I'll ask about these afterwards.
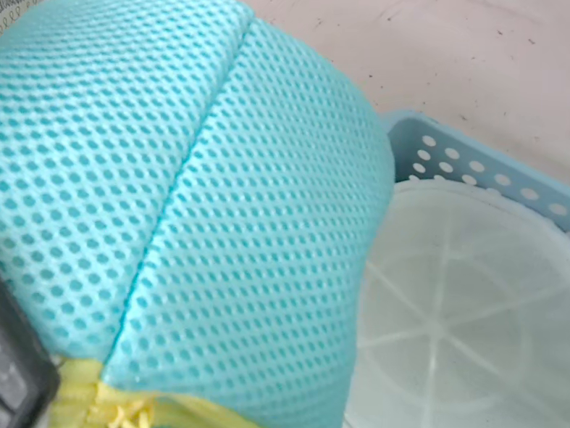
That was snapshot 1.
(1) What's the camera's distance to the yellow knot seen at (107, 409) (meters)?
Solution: 0.082
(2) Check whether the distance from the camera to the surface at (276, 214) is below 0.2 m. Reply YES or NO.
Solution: YES
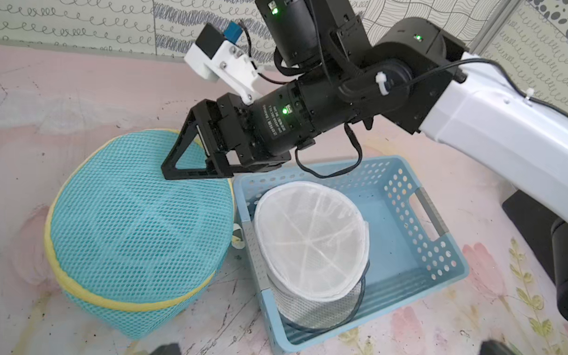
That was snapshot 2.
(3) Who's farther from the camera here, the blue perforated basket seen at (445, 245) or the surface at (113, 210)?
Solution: blue perforated basket seen at (445, 245)
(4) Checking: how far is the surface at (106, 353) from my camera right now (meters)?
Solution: 0.358
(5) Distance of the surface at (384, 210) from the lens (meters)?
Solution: 0.554
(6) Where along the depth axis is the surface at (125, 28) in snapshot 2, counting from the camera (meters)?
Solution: 0.614
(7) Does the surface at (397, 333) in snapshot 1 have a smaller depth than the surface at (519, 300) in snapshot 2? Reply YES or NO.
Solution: YES
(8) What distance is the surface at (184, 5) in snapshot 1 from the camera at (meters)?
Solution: 0.118
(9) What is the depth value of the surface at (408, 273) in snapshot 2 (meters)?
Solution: 0.488
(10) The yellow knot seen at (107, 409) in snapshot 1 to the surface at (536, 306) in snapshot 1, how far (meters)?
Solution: 0.299
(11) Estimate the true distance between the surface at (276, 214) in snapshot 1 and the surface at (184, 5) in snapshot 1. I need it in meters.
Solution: 0.053
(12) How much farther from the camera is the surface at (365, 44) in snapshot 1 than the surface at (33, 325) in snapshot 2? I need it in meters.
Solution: 0.111
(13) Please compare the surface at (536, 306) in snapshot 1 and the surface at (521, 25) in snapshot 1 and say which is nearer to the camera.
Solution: surface at (536, 306) in snapshot 1
